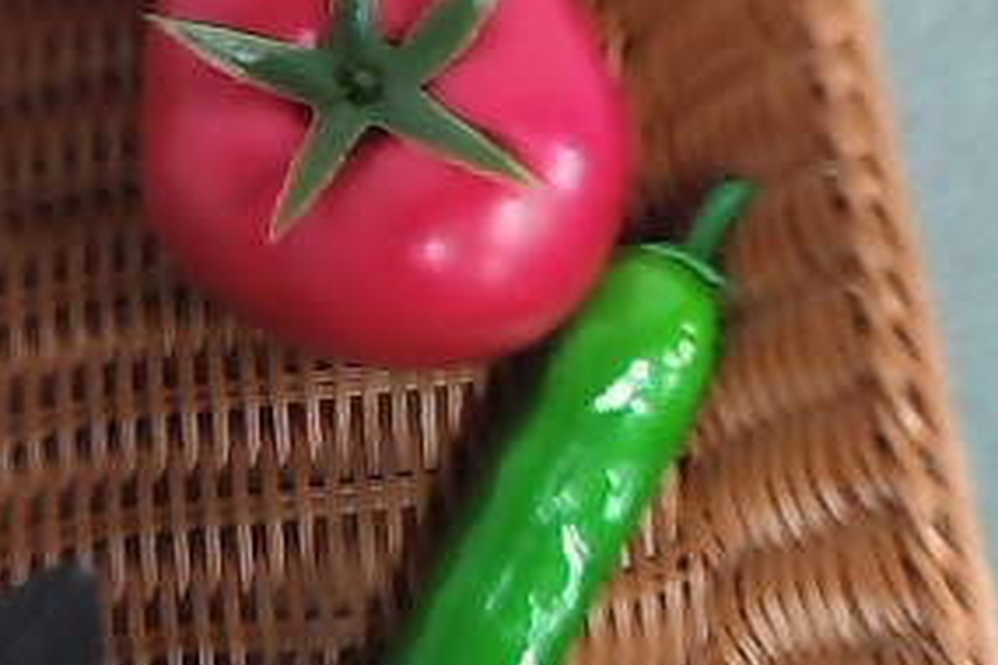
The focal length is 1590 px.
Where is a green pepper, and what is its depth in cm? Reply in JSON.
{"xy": [586, 453], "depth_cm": 27.6}
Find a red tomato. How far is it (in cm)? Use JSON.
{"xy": [425, 260], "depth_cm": 24.7}
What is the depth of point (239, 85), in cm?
24.7
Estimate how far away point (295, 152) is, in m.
0.243
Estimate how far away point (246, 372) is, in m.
0.298
